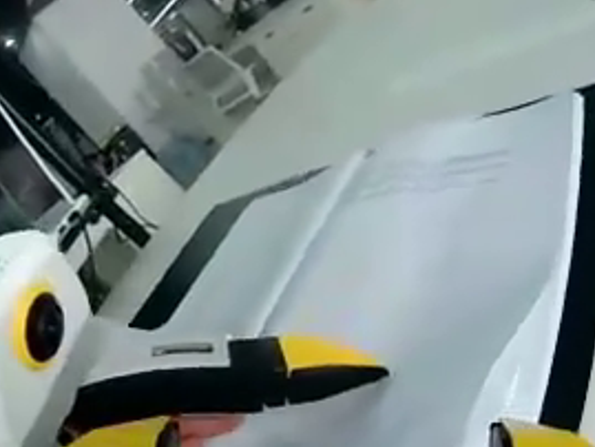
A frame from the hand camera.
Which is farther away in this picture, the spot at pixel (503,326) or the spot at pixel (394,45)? The spot at pixel (394,45) sits farther back.
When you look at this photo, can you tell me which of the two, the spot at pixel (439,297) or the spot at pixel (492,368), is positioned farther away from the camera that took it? The spot at pixel (439,297) is further.
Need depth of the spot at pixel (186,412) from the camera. 0.187 meters.
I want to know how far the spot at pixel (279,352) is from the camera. Somewhere near 0.191 meters.
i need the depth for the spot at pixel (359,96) It's about 0.547 meters away.
